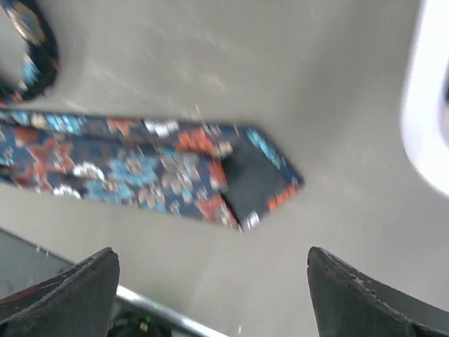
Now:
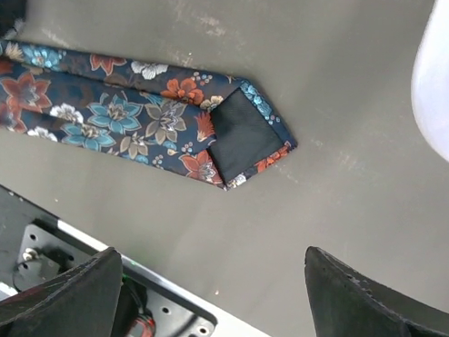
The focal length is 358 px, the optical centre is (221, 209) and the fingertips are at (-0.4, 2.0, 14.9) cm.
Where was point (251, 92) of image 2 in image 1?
[257, 139]
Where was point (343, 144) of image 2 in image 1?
[346, 179]
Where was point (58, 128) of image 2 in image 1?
[81, 186]
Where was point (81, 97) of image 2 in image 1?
[101, 156]
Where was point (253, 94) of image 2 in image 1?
[258, 140]
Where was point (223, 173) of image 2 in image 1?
[237, 215]
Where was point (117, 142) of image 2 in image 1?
[136, 194]
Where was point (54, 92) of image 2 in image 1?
[77, 153]
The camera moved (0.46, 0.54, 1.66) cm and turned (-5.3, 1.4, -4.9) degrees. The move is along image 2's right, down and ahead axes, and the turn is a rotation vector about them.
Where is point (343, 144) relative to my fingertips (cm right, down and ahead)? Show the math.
Match in image 1: (346, 179)
Lens distortion: small
With the camera's turn undone = (346, 179) rotated by (5.3, -1.4, 4.9) degrees = (341, 156)
Disparity in y = 156 - 144 = 12 px
Pixels from centre = 156 - 209 = -53 px
Depth = (focal length × move down - pixels from centre × move ahead) / disparity = (358 × 0.54 - (-53) × 1.66) / 12 = (193.32 - (-87.98)) / 12 = 281.3 / 12 = 23.4 cm
Right of the camera = (x - centre x) × depth / focal length = (343 - 221) × 23.4 / 358 = 8.0 cm
Down from the camera = (y - centre y) × depth / focal length = (144 - 209) × 23.4 / 358 = -4.2 cm
From the fingertips = (right, down, depth) - fingertips = (8.0, -4.2, 23.4) - (-0.4, 2.0, 14.9) = (8.4, -6.2, 8.5) cm
Between the fingers? no
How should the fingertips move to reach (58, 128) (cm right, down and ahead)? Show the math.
Match in image 1: (81, 186)
Lens distortion: small
With the camera's turn undone = (81, 186) rotated by (5.3, -1.4, 4.9) degrees = (73, 140)
Disparity in x = 73 - 58 = 15 px
Pixels from centre = 73 - 221 = -148 px
Depth = (focal length × move right - pixels from centre × move ahead) / disparity = (358 × 0.46 - (-148) × 1.66) / 15 = (164.68 - (-245.68)) / 15 = 410.36 / 15 = 27.4 cm
Right of the camera ≈ -12.6 cm
Down from the camera ≈ -6.3 cm
From the fingertips = (right, down, depth) - fingertips = (-12.6, -6.3, 27.4) - (-0.4, 2.0, 14.9) = (-12.2, -8.3, 12.5) cm
Between the fingers? no
